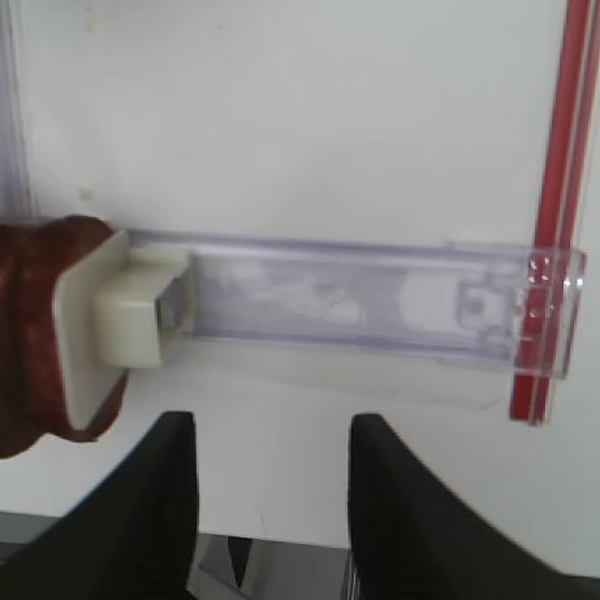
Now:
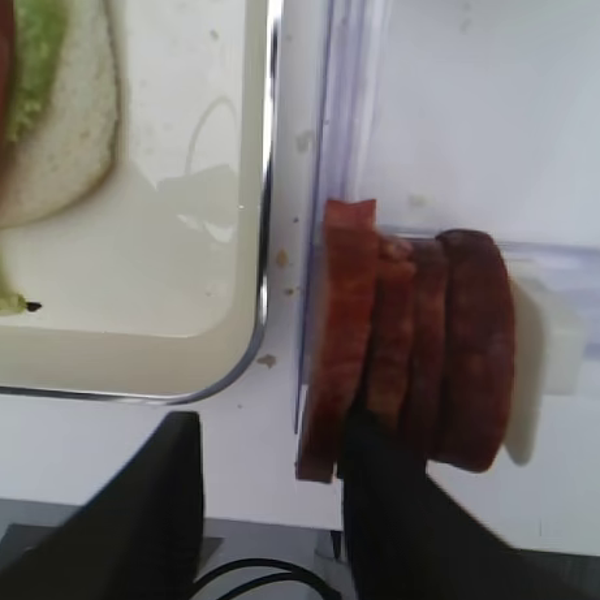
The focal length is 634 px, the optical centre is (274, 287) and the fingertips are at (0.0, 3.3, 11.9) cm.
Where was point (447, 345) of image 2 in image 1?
[7, 317]
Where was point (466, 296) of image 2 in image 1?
[30, 271]
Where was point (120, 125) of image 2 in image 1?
out of view
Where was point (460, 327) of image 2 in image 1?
[19, 299]
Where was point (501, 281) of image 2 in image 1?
[67, 257]
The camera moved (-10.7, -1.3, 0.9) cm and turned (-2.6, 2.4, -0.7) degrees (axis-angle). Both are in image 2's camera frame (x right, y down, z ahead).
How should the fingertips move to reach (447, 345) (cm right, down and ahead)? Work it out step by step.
Match in image 1: (7, 317)
Lens distortion: small
Corrected for the turn = (7, 317) rotated by (2.6, -2.4, 0.7) degrees = (-25, 285)
Shift in x = -25 − 447 = -472 px
Pixels from centre = -25 − 274 = -299 px
Depth = (focal length × move right − pixels from centre × move ahead) / shift = (634 × (-10.7) − (-299) × 0.9) / (-472) = (-6783.8 − (-269.1)) / (-472) = -6514.7 / (-472) = 13.8 cm
Right of the camera = (x − centre x) × depth / focal length = (447 − 274) × 13.8 / 634 = 3.8 cm
Down from the camera = (y − centre y) × depth / focal length = (345 − 287) × 13.8 / 634 = 1.3 cm
Offset = (right, down, depth) − fingertips = (3.8, 1.3, 13.8) − (0.0, 3.3, 11.9) = (3.8, -2.0, 1.9) cm
Is that point where the fingertips would close? no
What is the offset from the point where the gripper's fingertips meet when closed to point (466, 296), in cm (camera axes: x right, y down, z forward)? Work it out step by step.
Match in image 1: (30, 271)
Lens distortion: small
Corrected for the turn = (30, 271) rotated by (2.6, -2.4, 0.7) degrees = (-1, 238)
Shift in x = -1 − 466 = -467 px
Pixels from centre = -1 − 274 = -275 px
Depth = (focal length × move right − pixels from centre × move ahead) / shift = (634 × (-10.7) − (-275) × 0.9) / (-467) = (-6783.8 − (-247.5)) / (-467) = -6536.3 / (-467) = 14.0 cm
Right of the camera = (x − centre x) × depth / focal length = (466 − 274) × 14.0 / 634 = 4.2 cm
Down from the camera = (y − centre y) × depth / focal length = (296 − 287) × 14.0 / 634 = 0.2 cm
Offset = (right, down, depth) − fingertips = (4.2, 0.2, 14.0) − (0.0, 3.3, 11.9) = (4.2, -3.1, 2.1) cm
Is that point where the fingertips would close? no
